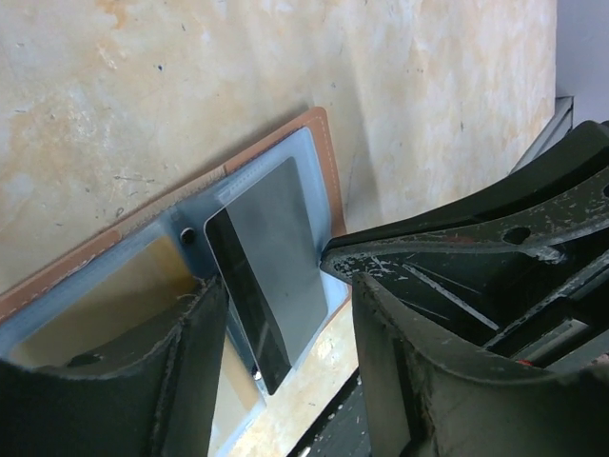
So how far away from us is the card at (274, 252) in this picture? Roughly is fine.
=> ~7in
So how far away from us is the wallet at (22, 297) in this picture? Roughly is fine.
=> ~4in
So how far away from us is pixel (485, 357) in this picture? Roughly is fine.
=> ~3in
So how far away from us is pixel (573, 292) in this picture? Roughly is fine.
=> ~6in
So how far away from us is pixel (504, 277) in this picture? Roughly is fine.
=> ~7in
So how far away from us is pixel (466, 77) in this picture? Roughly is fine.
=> ~12in
